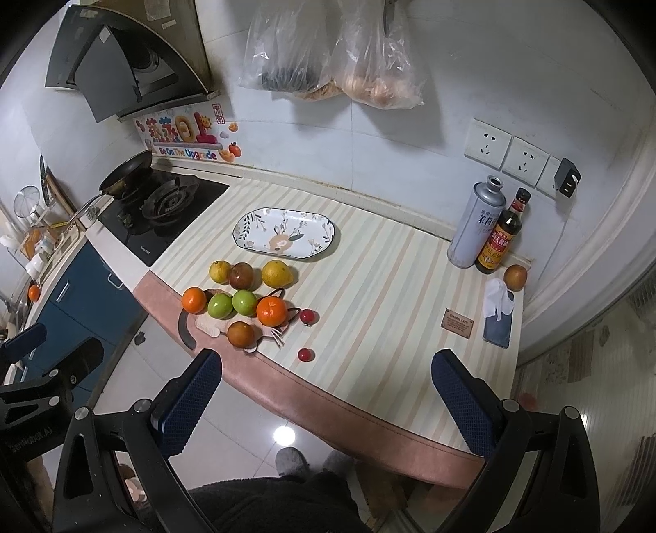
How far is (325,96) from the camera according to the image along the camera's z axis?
17.49 inches

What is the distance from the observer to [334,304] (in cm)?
54.8

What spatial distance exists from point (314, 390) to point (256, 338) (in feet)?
0.544

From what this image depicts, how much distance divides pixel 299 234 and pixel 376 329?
1.049ft

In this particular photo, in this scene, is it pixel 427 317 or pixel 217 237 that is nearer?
pixel 427 317

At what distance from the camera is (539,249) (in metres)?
0.480

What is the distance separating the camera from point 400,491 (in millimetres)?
664

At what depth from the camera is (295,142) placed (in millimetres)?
637

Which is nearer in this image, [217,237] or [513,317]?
[513,317]

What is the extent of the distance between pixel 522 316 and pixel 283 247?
0.664 metres

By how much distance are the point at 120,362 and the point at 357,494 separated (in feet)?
5.394

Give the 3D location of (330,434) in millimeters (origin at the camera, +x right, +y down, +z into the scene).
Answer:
(7, 282, 399)

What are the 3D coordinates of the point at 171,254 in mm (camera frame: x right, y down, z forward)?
(-471, -73, 664)

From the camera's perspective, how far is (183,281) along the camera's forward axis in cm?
60.7

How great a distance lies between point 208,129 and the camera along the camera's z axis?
2.414ft

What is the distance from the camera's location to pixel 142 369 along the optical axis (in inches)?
48.10

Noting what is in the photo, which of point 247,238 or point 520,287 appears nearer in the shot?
point 520,287

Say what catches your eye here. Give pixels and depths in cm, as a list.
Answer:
- grey spray can (474, 225): 46.9 cm
- dark sauce bottle (503, 239): 46.1 cm
